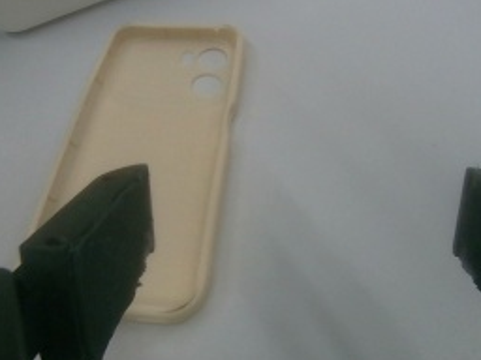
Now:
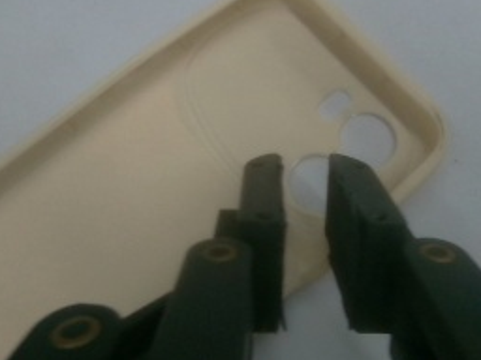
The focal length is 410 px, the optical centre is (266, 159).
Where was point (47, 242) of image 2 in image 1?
[185, 159]
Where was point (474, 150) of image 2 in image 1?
[447, 137]
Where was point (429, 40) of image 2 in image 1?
[421, 80]
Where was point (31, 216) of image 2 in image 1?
[177, 145]
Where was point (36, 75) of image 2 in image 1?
[190, 79]
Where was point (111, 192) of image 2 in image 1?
[225, 138]
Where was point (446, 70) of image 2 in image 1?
[430, 95]
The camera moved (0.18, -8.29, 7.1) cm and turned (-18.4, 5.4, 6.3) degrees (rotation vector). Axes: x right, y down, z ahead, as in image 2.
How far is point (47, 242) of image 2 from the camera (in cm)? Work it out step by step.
In image 1: (185, 159)
Lens distortion: small
Corrected for the turn = (185, 159) rotated by (18.4, -5.4, -6.3) degrees = (131, 33)
Disparity in y = 33 - 242 = -209 px
Pixels from centre = 33 - 159 = -126 px
Depth = (focal length · move down - pixels from centre · move ahead) / disparity = (410 · (-8.29) - (-126) · 7.1) / (-209) = (-3398.9 - (-894.6)) / (-209) = -2504.3 / (-209) = 12.0 cm
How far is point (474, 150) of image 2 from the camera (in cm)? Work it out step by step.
In image 1: (447, 137)
Lens distortion: small
Corrected for the turn = (447, 137) rotated by (18.4, -5.4, -6.3) degrees = (404, -18)
Disparity in y = -18 - 150 = -168 px
Pixels from centre = -18 - 159 = -177 px
Depth = (focal length · move down - pixels from centre · move ahead) / disparity = (410 · (-8.29) - (-177) · 7.1) / (-168) = (-3398.9 - (-1256.7)) / (-168) = -2142.2 / (-168) = 12.8 cm
